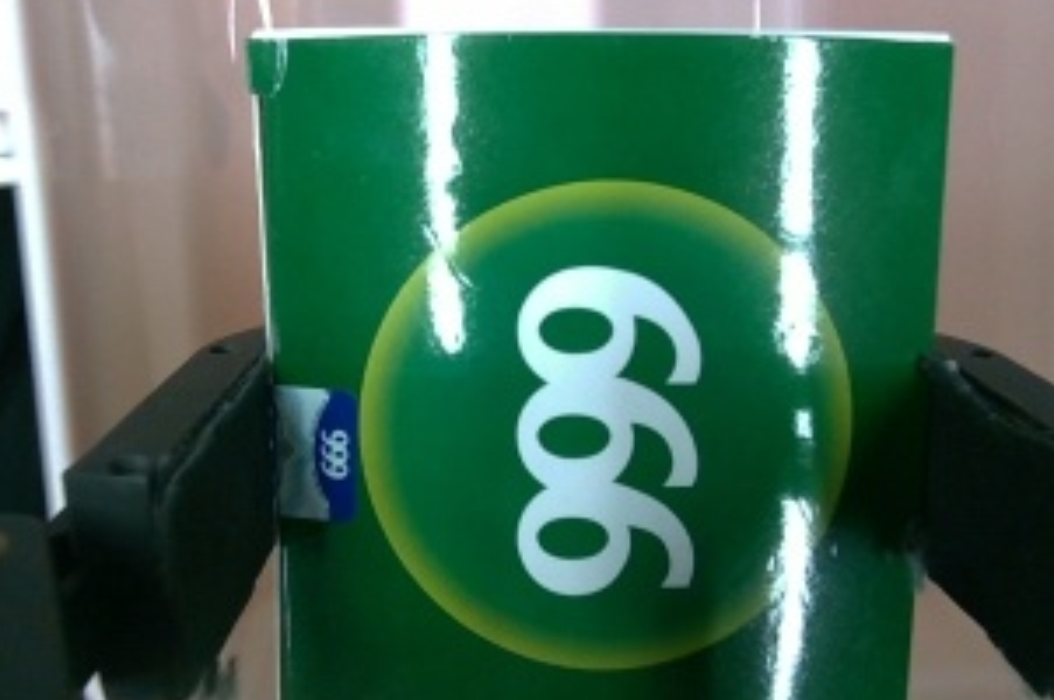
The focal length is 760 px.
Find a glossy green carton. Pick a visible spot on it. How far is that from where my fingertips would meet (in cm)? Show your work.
Where the fingertips would meet: at (577, 358), depth ≈ 11.2 cm
Glossy green carton: at (604, 222), depth ≈ 7.4 cm
Ahead = object depth − fingertip depth = 7.4 − 11.2 = -3.8 cm
Right of the fingertips ≈ 0.0 cm
Down from the fingertips ≈ -1.5 cm
Total distance = √(ahead² + right² + down²) = √((-3.8)² + 0.0² + (-1.5)²) = 4.1 cm
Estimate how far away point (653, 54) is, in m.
0.071
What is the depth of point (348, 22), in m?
0.211
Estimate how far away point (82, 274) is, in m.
0.214
